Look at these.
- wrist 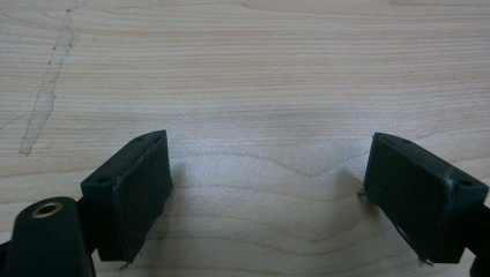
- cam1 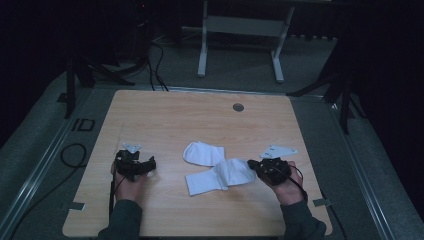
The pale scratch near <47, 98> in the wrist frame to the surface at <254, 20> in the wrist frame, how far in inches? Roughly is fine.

5

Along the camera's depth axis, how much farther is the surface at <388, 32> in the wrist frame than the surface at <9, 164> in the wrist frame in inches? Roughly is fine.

1

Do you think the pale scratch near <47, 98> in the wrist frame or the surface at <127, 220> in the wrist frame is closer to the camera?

surface at <127, 220> in the wrist frame

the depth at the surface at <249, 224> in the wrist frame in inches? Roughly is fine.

4

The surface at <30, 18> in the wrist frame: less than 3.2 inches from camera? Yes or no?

No.

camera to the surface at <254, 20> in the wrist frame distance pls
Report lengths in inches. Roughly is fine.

6

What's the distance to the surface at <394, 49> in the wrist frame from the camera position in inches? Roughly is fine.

5

